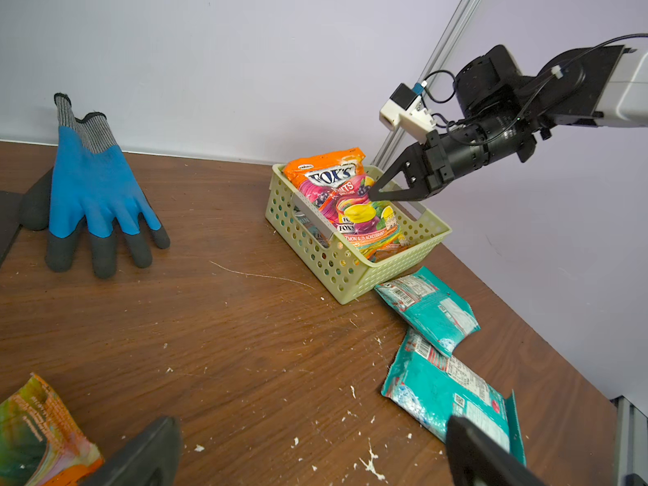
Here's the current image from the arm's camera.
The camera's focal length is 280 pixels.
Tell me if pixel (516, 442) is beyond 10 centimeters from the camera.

Yep.

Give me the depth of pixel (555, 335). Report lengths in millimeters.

595 millimeters.

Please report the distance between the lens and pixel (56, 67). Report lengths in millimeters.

354 millimeters.

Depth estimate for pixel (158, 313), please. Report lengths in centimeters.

26.1 centimeters.

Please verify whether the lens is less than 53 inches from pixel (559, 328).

Yep.

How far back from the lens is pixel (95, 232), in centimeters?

26.4 centimeters.

